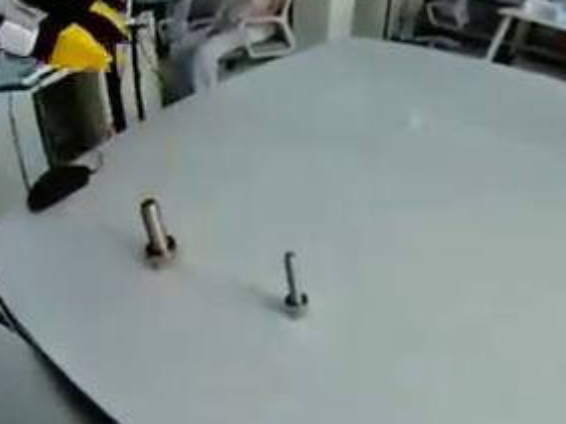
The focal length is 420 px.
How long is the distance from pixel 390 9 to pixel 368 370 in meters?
4.306

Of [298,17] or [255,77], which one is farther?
[298,17]

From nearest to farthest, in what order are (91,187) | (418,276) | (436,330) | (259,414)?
(259,414)
(436,330)
(418,276)
(91,187)

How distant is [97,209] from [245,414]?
366 mm

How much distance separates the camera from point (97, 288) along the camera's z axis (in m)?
0.407

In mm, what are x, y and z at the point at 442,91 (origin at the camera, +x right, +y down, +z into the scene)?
(313, -256, 806)

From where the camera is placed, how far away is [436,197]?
1.558 ft

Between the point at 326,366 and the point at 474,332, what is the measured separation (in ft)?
0.412

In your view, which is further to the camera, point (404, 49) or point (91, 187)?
point (404, 49)

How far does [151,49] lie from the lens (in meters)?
2.360

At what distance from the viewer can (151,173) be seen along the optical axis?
1.932ft

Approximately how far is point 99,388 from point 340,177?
0.367 metres

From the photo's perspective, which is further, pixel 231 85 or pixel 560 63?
pixel 560 63

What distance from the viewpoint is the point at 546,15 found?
2.479m

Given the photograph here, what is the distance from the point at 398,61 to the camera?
3.314 feet

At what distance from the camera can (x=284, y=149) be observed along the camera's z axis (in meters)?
0.605

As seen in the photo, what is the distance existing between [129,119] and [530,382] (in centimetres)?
229.7

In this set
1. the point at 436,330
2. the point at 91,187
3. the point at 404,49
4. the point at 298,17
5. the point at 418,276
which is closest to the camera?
the point at 436,330

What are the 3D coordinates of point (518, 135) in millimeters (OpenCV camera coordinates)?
(385, -139, 621)

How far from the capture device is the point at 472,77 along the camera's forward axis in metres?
0.899

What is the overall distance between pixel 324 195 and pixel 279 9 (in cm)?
220.4

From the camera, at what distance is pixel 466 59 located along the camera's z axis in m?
1.062

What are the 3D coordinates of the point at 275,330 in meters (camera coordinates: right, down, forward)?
(-0.009, 0.094, 0.337)
